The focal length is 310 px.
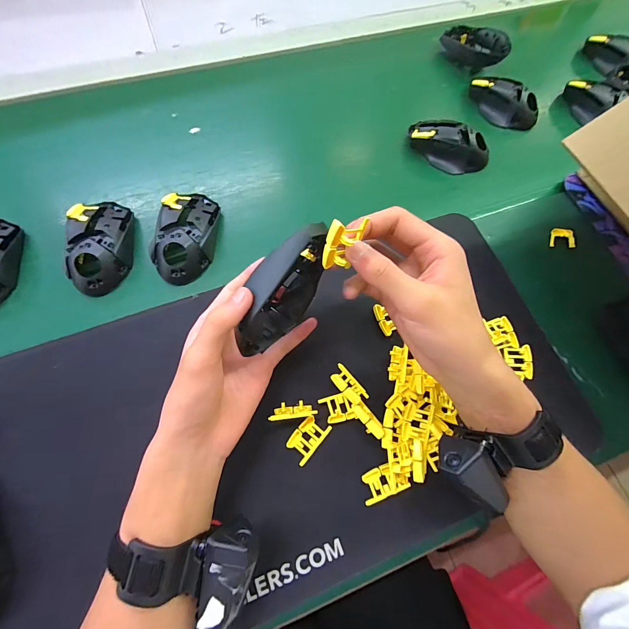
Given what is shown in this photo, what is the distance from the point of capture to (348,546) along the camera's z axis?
280 millimetres

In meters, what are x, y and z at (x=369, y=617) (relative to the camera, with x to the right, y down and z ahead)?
(0.068, 0.377, 0.392)

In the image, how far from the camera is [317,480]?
0.970 ft

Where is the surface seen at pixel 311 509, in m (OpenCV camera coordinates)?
(-0.002, 0.179, 0.289)

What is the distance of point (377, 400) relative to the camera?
316mm

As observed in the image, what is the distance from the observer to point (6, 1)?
1.796 ft

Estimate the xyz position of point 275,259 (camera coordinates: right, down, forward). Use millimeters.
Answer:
(-28, -39, 225)

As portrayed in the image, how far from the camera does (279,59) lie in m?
0.551

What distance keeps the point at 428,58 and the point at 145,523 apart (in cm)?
73.6

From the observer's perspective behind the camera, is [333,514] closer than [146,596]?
No

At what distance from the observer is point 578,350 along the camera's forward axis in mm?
353

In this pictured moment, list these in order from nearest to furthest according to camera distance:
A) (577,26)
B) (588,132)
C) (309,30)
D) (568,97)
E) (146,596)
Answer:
(146,596), (588,132), (568,97), (309,30), (577,26)

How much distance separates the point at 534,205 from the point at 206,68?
0.549 m

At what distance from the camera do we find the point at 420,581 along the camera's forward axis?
43.4 cm

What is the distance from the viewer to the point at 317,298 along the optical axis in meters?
0.330

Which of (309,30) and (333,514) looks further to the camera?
(309,30)

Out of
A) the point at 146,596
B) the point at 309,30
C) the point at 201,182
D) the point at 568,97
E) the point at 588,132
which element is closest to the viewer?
the point at 146,596

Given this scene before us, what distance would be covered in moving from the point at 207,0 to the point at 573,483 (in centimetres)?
86.1

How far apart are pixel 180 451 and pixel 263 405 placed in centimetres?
9.2

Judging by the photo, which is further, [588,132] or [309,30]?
[309,30]

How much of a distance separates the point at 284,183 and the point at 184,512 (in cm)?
37.9

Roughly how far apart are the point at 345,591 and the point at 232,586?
0.366 ft

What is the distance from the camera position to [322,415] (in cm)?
30.9
